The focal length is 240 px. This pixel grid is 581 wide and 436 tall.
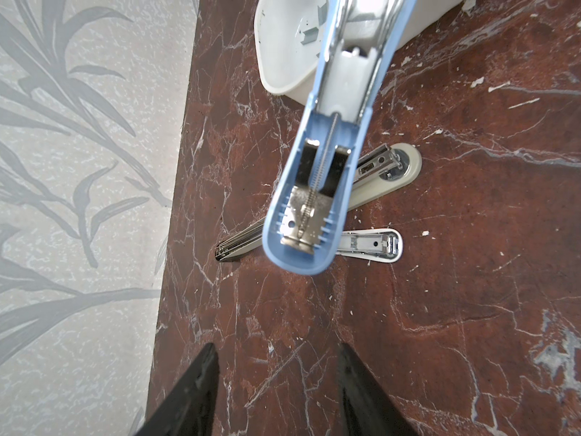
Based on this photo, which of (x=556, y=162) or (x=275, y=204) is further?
(x=556, y=162)

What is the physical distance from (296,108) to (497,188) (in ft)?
0.772

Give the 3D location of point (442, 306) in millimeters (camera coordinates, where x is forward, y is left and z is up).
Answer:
(198, -118, -64)

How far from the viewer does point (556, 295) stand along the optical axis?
0.528ft

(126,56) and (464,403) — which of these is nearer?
(464,403)

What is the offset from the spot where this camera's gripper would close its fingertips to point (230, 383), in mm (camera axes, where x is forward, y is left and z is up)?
(255, 81, -172)

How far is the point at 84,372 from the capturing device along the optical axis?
0.472 meters

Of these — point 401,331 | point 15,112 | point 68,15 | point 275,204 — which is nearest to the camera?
point 275,204

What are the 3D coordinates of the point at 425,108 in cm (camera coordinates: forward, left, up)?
(22.4, -11.9, 9.1)

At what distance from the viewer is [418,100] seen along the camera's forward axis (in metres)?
0.228

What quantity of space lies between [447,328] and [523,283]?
0.184ft

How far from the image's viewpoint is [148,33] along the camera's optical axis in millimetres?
556

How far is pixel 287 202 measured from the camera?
84 mm

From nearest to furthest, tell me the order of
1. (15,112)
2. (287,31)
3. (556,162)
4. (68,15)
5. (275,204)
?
(275,204), (556,162), (287,31), (15,112), (68,15)

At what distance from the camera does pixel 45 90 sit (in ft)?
1.403

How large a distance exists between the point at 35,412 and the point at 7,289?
218mm

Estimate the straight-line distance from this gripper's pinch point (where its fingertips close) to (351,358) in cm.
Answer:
2.9

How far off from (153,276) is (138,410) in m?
0.284

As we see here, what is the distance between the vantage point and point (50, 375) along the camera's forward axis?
17.11 inches

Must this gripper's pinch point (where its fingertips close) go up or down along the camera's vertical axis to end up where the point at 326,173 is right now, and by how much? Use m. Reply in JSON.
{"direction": "up", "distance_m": 0.065}

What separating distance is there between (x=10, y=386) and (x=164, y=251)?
32.3 cm

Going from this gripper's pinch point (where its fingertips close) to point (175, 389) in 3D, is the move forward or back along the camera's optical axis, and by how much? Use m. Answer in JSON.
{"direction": "back", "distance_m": 0.026}

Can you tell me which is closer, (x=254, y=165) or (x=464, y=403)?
(x=464, y=403)

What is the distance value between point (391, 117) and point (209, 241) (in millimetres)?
337

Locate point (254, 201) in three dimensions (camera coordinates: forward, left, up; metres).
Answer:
(0.364, 0.054, 0.024)

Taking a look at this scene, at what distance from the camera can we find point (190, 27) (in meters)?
0.628

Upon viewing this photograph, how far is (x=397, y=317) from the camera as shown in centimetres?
21.8
